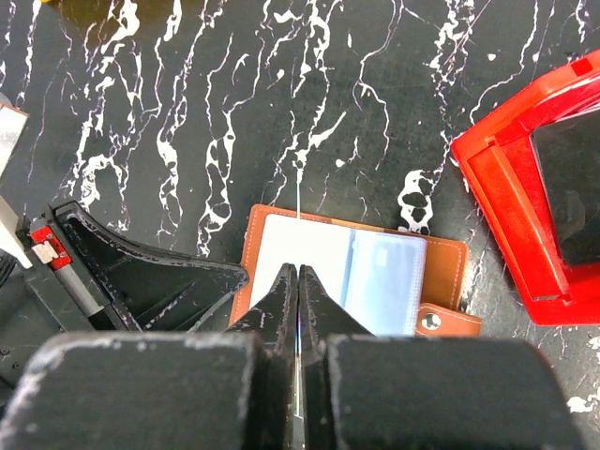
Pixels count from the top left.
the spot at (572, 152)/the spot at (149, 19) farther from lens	the spot at (149, 19)
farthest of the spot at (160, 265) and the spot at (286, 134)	the spot at (286, 134)
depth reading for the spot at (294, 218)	11 inches
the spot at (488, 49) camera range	10 inches
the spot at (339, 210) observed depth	11 inches
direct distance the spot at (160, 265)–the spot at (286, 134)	6 inches
